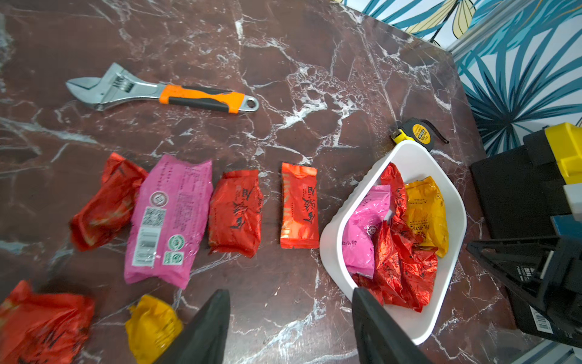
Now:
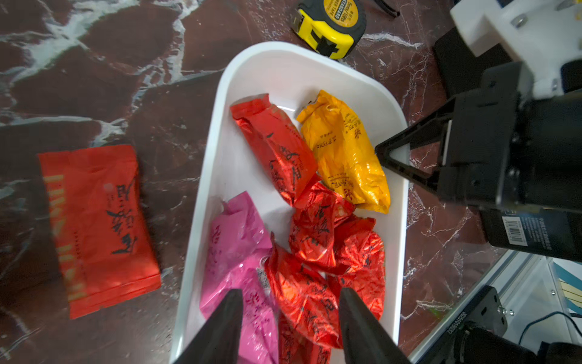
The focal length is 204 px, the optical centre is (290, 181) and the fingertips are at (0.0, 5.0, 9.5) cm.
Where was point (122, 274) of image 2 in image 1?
[306, 232]
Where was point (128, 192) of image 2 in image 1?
[313, 191]
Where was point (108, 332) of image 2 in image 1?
[284, 265]
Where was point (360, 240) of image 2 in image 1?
[425, 255]
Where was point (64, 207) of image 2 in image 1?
[289, 189]
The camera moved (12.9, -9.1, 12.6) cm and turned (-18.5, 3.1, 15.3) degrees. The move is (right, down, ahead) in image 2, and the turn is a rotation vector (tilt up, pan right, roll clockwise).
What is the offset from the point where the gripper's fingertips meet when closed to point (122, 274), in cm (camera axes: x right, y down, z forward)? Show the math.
Match in image 1: (306, 232)
Lens distortion: small
With the camera's turn undone = (306, 232) rotated by (18.5, -3.1, -15.3) degrees = (299, 161)
Disparity in x = 299 - 122 = 177 px
Pixels from centre = 299 - 290 = 9 px
Depth = (focal length * move right - pixels from centre * move ahead) / disparity = (204 * 12.9 - 9 * 12.6) / 177 = (2631.6 - 113.4) / 177 = 2518.2 / 177 = 14.2 cm
Right of the camera ~ -11.7 cm
Down from the camera ~ 6.1 cm
Offset = (right, down, depth) - fingertips = (-11.7, 6.1, 14.2) - (0.0, 5.0, 9.5) = (-11.7, 1.1, 4.7) cm
Between the fingers? no
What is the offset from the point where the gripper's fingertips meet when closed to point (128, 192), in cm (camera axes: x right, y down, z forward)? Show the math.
Match in image 1: (313, 191)
Lens distortion: small
With the camera's turn undone = (313, 191) rotated by (18.5, -3.1, -15.3) degrees = (295, 119)
Disparity in x = 295 - 128 = 167 px
Pixels from centre = 295 - 290 = 5 px
Depth = (focal length * move right - pixels from centre * move ahead) / disparity = (204 * 12.9 - 5 * 12.6) / 167 = (2631.6 - 63) / 167 = 2568.6 / 167 = 15.4 cm
Right of the camera = (x - centre x) * depth / focal length = (128 - 290) * 15.4 / 204 = -12.2 cm
Down from the camera = (y - centre y) * depth / focal length = (192 - 181) * 15.4 / 204 = 0.8 cm
Offset = (right, down, depth) - fingertips = (-12.2, 0.8, 15.4) - (0.0, 5.0, 9.5) = (-12.2, -4.2, 5.9) cm
Between the fingers? no
